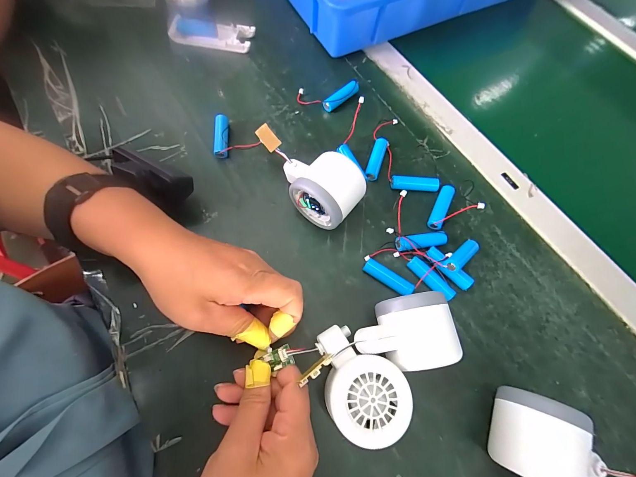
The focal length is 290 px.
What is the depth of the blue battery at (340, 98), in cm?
35.5
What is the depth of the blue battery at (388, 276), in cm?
28.3
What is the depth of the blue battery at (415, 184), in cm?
32.0
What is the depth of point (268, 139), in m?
0.30
